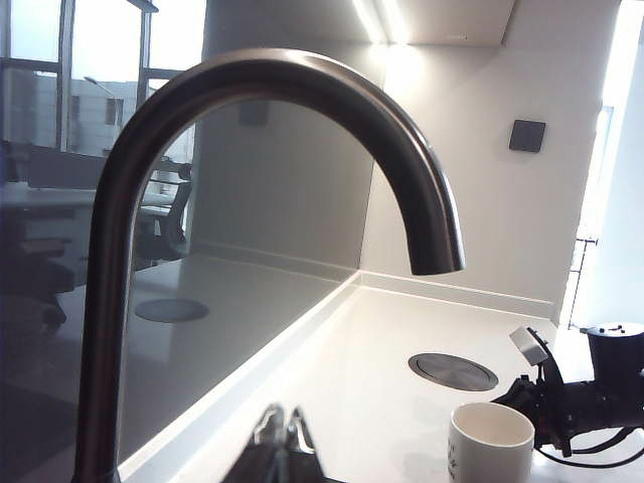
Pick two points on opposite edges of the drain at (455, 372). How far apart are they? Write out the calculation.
Real span ~ 16.3 cm
Edges: (409, 360), (497, 383)
Span in pixels = sqrt((497 - 409)**2 + (383 - 360)**2) = 91 px
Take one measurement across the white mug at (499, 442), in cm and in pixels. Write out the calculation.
Real span ~ 8.5 cm
Edges: (448, 442), (532, 442)
Span in pixels = 532 - 448 = 84 px
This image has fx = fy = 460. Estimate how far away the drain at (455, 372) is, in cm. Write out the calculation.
Distance = focal length * real span / span in pixels = 460 * 16.3 / 91 = 82.4 cm
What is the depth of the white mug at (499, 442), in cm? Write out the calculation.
Distance = focal length * real span / span in pixels = 460 * 8.5 / 84 = 46.5 cm
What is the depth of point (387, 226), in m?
1.401
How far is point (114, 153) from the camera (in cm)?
25.2
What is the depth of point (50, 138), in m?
0.324
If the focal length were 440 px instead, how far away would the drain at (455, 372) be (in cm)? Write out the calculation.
Distance = focal length * real span / span in pixels = 440 * 16.3 / 91 = 78.8 cm
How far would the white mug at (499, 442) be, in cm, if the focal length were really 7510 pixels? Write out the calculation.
Distance = focal length * real span / span in pixels = 7510 * 8.5 / 84 = 759.9 cm
